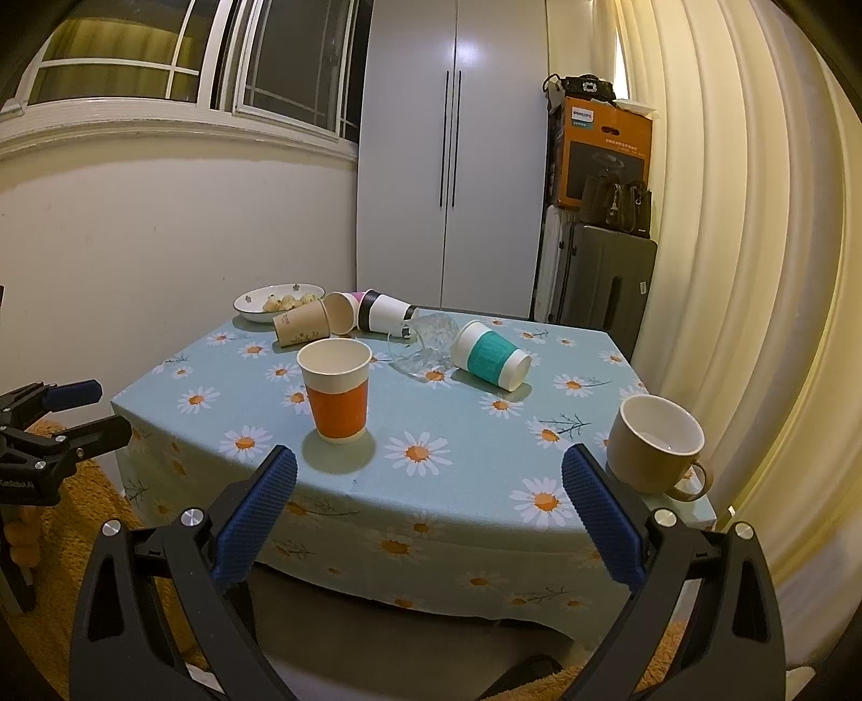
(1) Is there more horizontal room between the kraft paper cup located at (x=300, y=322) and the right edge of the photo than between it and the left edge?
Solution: yes
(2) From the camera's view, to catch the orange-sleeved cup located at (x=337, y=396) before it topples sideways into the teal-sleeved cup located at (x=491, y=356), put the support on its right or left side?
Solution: right
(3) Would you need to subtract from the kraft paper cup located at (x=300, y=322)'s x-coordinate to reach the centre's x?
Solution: no
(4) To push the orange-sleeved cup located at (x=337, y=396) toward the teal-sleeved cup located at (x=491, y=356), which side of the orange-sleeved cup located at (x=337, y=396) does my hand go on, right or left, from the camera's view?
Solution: left
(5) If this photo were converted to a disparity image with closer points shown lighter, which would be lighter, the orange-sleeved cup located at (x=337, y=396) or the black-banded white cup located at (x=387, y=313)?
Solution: the orange-sleeved cup
